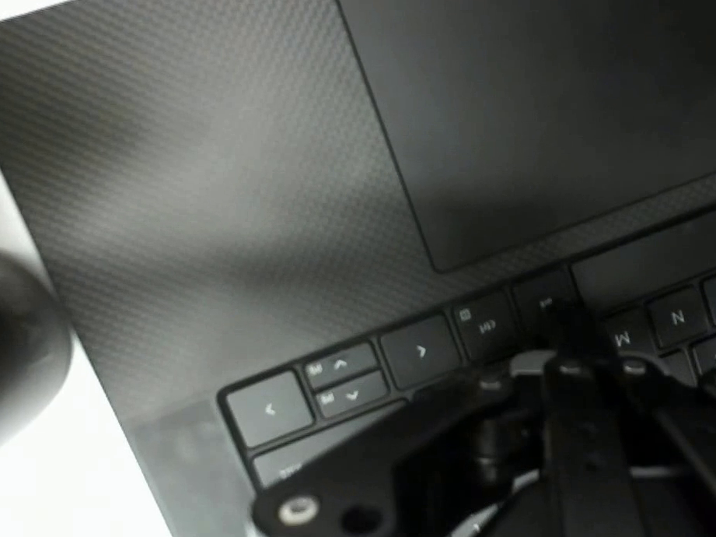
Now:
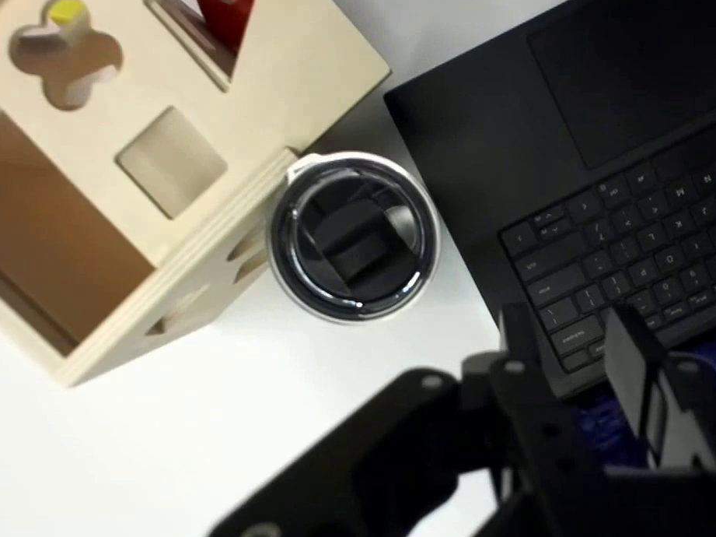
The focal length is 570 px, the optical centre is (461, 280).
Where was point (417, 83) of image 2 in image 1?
[34, 20]
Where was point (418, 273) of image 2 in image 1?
out of view
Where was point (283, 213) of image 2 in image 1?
out of view
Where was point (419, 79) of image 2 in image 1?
[41, 11]
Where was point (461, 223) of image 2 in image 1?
[129, 365]
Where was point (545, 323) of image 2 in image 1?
out of view
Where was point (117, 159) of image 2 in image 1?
out of view
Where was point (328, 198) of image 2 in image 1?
out of view
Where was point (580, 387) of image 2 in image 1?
out of view
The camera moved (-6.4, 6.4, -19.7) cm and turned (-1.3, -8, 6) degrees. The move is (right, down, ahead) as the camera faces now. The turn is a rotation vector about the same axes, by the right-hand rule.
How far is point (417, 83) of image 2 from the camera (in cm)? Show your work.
Match in image 1: (34, 20)
Lens distortion: small
Corrected for the turn = (34, 20) rotated by (1.3, 8, -6) degrees = (121, 67)
Disparity in x = 121 - 417 = -296 px
Pixels from centre = 121 - 461 = -340 px
Depth = (focal length × move right - pixels from centre × move ahead) / disparity = (570 × (-6.4) - (-340) × (-19.7)) / (-296) = (-3648 - 6698) / (-296) = -10346 / (-296) = 35.0 cm
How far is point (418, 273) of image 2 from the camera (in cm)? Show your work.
Match in image 1: out of view, so can't triangulate
Depth by eye ≈ 24.1 cm
